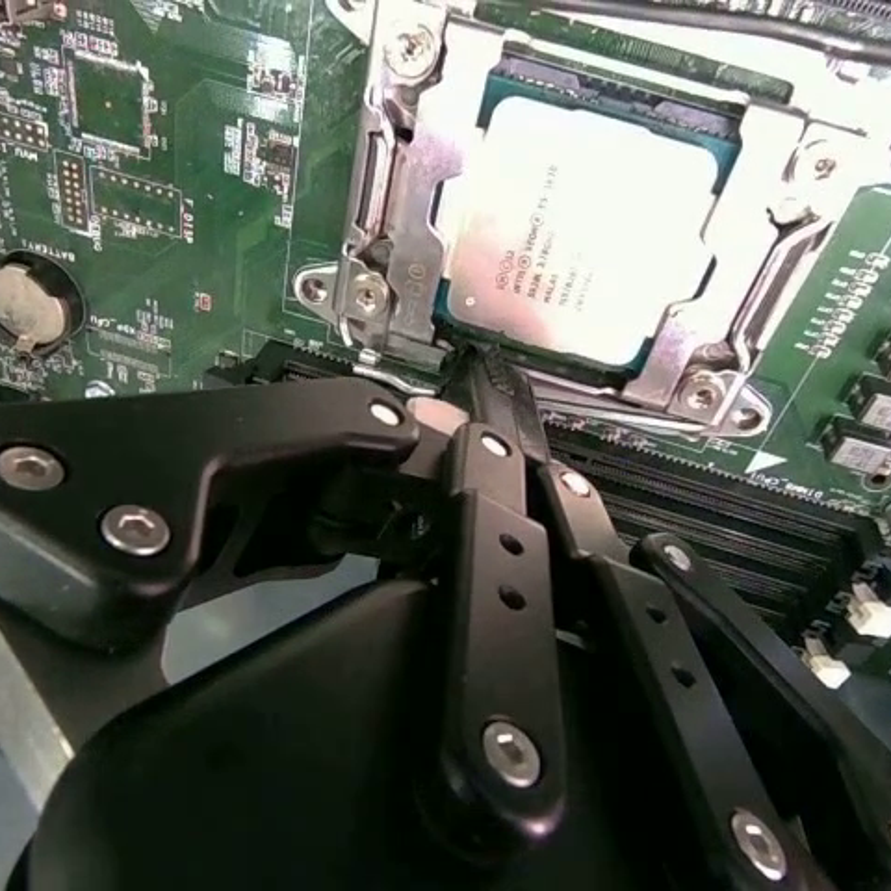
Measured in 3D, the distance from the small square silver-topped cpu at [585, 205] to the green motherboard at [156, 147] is 8.6cm.
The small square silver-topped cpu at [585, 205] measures 4.6cm across.
